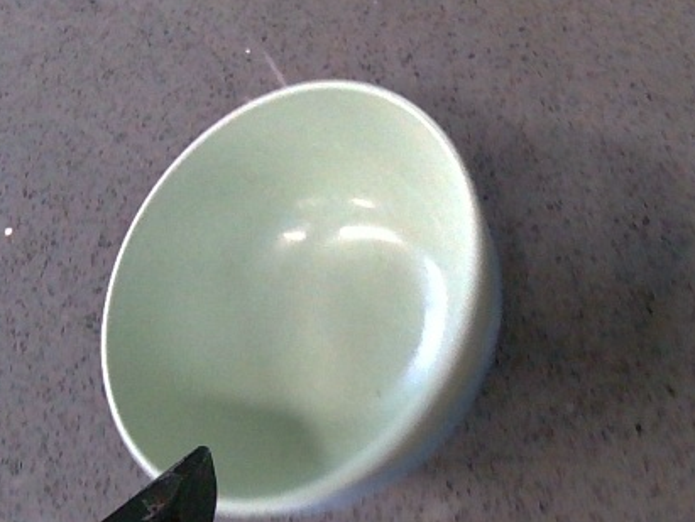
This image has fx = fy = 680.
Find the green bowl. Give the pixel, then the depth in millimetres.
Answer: (286, 291), 280 mm
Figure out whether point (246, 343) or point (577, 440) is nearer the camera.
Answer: point (577, 440)
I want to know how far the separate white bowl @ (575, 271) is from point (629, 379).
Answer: This photo doesn't show any separate white bowl.
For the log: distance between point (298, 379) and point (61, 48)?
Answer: 265 mm
